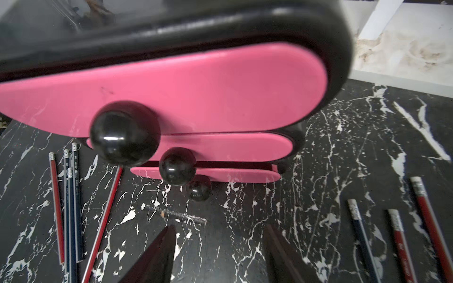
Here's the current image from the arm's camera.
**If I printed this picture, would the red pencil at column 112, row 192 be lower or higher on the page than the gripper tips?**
higher

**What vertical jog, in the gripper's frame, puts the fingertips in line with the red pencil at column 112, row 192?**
78 millimetres down

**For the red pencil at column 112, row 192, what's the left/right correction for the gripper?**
162 millimetres to the left

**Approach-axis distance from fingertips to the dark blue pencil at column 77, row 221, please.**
93 millimetres

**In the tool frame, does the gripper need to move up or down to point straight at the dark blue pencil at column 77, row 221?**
down

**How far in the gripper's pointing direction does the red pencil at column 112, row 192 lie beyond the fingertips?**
117 millimetres

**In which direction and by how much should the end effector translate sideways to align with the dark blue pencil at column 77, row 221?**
206 millimetres to the left

